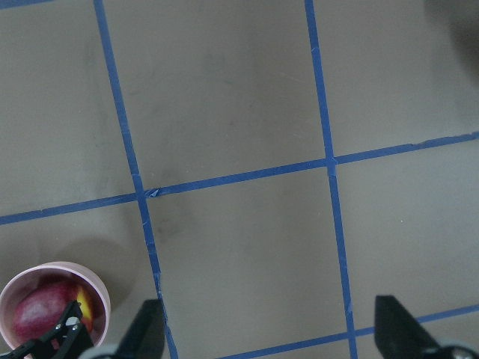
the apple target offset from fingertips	Left: 226 millimeters; down: 101 millimeters; forward: 195 millimeters
